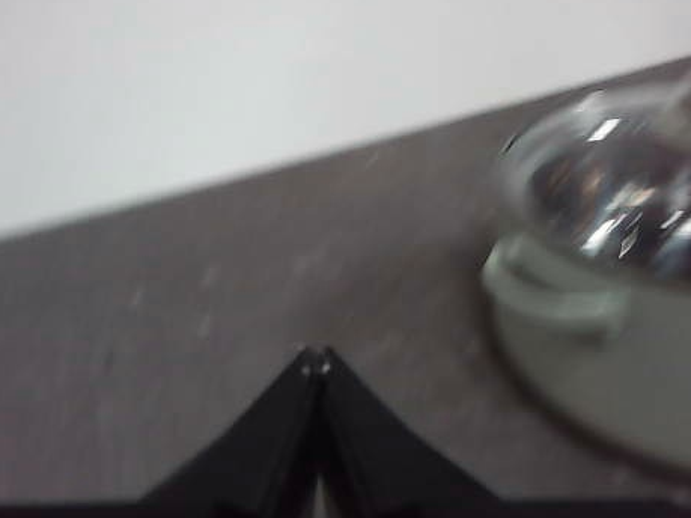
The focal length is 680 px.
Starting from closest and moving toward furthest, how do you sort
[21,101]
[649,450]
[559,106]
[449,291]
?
[649,450] < [449,291] < [21,101] < [559,106]

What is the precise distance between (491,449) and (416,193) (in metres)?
0.331

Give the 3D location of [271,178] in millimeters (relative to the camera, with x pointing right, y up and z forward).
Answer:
(-83, 91, 764)

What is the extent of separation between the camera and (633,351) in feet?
1.080

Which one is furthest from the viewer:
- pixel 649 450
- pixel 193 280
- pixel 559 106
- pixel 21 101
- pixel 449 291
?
pixel 559 106

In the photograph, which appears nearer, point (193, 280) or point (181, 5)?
point (193, 280)

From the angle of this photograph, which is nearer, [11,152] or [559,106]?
[11,152]

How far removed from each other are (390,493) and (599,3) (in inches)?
35.84

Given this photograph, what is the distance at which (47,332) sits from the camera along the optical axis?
567mm

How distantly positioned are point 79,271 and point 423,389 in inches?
14.20

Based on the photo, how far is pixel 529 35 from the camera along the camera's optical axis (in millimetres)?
845

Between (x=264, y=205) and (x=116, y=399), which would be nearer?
(x=116, y=399)

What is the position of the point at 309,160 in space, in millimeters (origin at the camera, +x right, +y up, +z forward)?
(-42, 115, 793)

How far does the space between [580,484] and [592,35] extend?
671 mm

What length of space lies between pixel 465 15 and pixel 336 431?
77.9 centimetres

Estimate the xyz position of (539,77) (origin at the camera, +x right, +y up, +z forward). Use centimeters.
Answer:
(24.9, 23.3, 88.2)

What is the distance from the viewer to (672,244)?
49.9 cm

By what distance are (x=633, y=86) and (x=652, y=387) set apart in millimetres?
650

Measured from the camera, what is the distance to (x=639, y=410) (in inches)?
13.70

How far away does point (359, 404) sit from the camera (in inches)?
4.15

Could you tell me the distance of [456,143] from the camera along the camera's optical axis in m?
0.778

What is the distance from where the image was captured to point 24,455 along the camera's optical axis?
17.87 inches

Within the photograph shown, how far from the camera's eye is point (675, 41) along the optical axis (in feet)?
3.081
